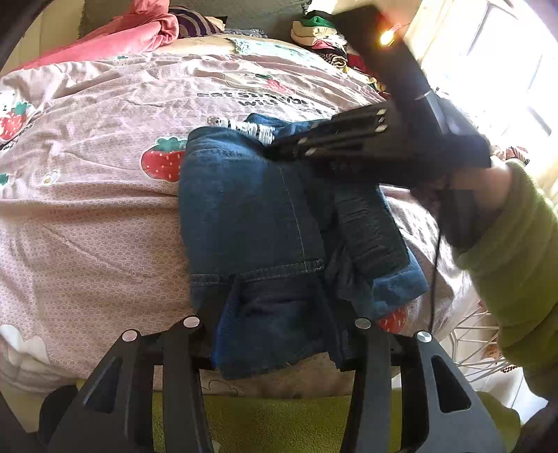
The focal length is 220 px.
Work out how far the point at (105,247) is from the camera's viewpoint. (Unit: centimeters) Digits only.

11.1

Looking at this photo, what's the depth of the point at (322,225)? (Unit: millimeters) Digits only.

126

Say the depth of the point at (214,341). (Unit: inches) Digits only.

2.7

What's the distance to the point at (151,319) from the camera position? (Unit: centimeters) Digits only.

10.6

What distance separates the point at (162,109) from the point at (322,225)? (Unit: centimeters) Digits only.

25.1

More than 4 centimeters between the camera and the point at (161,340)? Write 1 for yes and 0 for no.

1

